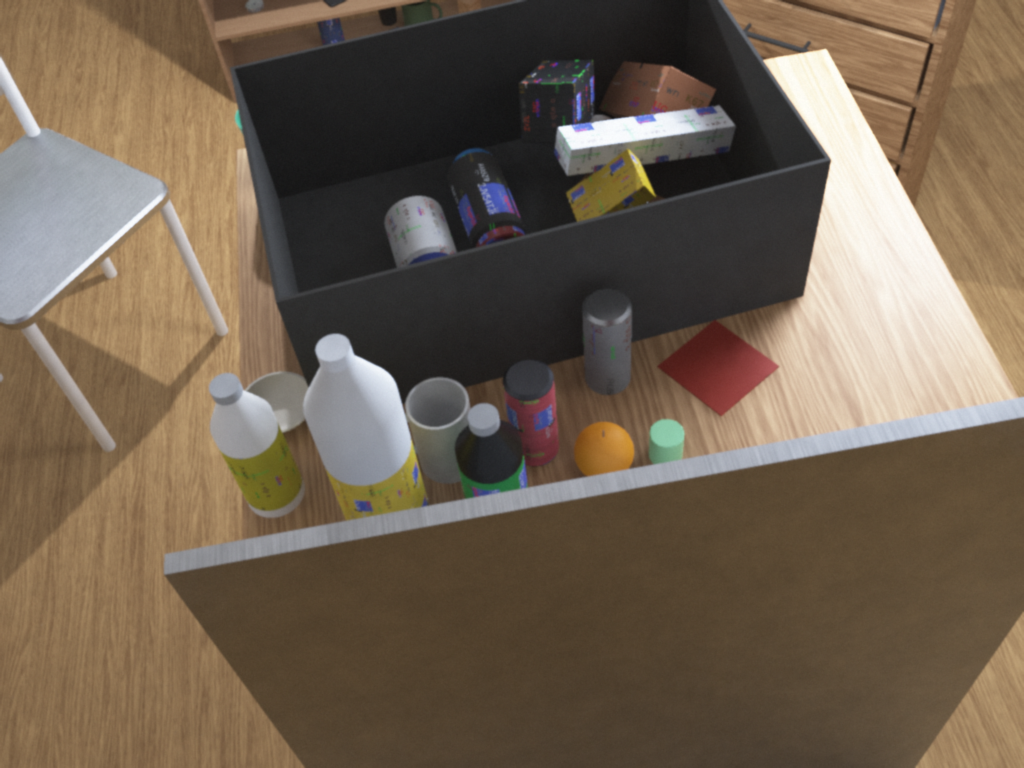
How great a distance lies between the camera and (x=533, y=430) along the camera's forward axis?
116.0 centimetres

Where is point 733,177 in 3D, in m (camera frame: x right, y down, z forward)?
(0.294, -0.274, 1.453)

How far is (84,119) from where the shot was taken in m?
3.147

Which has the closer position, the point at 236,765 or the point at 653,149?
the point at 653,149

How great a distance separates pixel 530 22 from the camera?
4.590ft

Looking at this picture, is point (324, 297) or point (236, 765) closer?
point (324, 297)

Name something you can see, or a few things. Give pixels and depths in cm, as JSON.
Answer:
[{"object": "jar", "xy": [484, 199], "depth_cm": 133.6}, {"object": "box", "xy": [653, 91], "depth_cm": 134.4}]

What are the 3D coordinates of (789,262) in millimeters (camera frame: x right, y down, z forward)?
(324, -142, 1278)

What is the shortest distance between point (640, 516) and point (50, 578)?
1.685 meters

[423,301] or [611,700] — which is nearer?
[423,301]

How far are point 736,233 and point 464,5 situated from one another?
7.491ft

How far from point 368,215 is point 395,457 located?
0.540 meters

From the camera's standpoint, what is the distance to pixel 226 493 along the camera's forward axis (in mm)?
2350

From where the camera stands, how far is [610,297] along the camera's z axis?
118.4cm

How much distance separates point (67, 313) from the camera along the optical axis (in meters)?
2.700

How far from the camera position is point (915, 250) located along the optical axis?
53.83 inches

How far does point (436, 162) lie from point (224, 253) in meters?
1.401

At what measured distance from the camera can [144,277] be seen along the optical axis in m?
2.753
